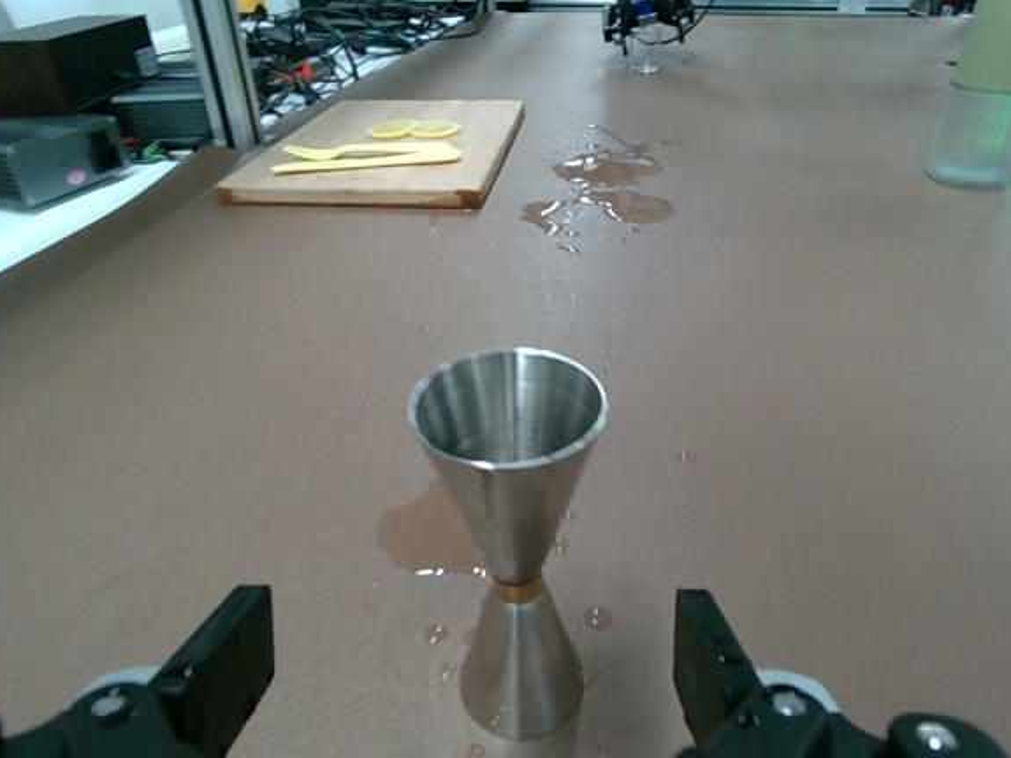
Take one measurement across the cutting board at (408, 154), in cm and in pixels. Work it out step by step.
True span ≈ 24.3 cm
Edges: (261, 154), (505, 154)
Span in pixels = 505 - 261 = 244 px
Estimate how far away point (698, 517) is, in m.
0.287
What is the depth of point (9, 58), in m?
0.640
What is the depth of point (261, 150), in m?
0.712
